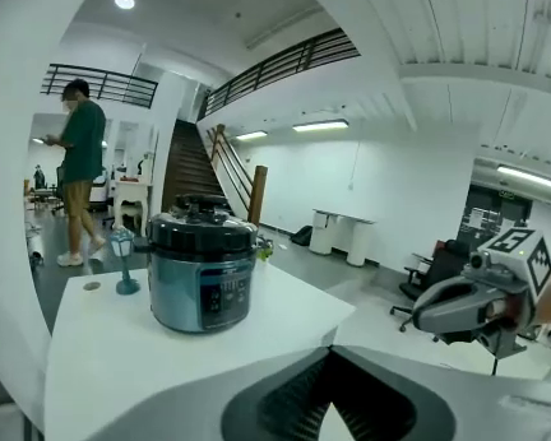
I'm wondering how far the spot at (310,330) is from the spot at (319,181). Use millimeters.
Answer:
Estimated: 3723 millimeters.
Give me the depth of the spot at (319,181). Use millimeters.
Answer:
Maybe 3911 millimeters.
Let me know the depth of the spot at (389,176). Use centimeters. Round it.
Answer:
Roughly 284 centimeters.
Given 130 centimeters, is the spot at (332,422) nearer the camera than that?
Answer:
yep
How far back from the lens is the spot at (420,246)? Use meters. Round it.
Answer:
Looks like 2.38 meters.
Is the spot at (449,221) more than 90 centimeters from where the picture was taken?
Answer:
yep
